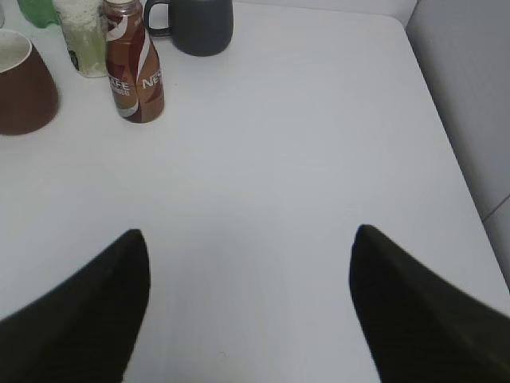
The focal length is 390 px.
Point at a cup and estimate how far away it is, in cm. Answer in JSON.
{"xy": [29, 95], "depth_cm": 40.3}
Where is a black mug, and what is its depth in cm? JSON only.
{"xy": [201, 24], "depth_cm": 50.1}
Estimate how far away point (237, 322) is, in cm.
33.1
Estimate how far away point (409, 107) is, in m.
0.52
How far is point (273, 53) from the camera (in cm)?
56.0
